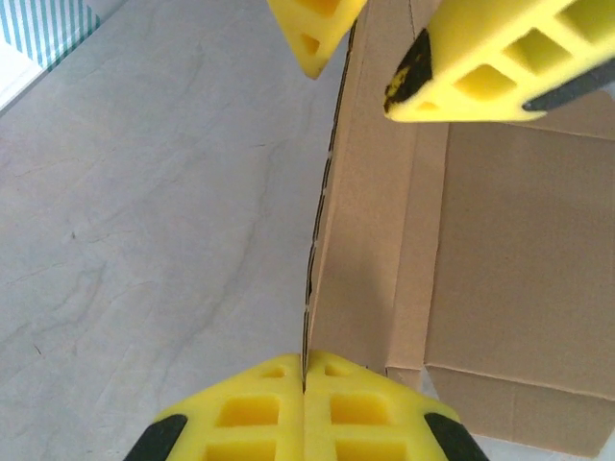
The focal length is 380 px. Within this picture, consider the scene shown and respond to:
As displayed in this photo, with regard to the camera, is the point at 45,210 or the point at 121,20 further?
the point at 121,20

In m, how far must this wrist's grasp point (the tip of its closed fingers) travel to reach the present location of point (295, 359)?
0.010

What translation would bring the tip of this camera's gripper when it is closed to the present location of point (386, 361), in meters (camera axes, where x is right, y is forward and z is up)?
(0.058, 0.168, -0.055)

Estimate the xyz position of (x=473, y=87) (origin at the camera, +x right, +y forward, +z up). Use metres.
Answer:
(0.040, 0.087, 0.033)

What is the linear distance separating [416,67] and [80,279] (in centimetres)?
37.4

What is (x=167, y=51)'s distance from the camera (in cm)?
39.9

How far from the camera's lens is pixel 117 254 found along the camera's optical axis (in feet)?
1.188

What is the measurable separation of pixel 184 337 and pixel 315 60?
0.965 feet

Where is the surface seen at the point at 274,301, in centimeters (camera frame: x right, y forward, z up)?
(-2.3, 32.0, -5.9)

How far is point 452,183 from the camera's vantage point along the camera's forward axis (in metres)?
0.284

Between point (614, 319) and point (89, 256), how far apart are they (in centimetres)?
43.9

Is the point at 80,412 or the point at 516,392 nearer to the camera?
the point at 516,392

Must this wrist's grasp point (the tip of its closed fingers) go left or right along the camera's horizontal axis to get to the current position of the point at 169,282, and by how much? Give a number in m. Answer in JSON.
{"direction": "left", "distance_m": 0.122}

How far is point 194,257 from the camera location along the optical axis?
0.344m

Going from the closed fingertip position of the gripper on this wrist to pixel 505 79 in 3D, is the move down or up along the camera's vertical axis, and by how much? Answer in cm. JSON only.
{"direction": "up", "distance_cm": 6.8}

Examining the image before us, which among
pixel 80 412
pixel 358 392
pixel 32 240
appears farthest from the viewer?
pixel 32 240

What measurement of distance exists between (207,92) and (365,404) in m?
0.367

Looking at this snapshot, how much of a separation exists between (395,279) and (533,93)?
20.1cm

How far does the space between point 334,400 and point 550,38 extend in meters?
0.078

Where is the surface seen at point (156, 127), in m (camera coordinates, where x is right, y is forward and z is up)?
(-0.148, 0.382, 0.106)

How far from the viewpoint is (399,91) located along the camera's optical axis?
0.105 metres

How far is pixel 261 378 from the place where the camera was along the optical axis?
2.99 inches

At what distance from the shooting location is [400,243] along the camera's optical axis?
0.275 meters

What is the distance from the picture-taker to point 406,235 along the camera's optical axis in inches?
10.96

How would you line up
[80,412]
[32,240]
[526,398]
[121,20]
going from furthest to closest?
[121,20] → [32,240] → [80,412] → [526,398]

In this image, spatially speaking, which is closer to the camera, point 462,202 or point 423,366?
point 423,366

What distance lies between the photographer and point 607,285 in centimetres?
26.1
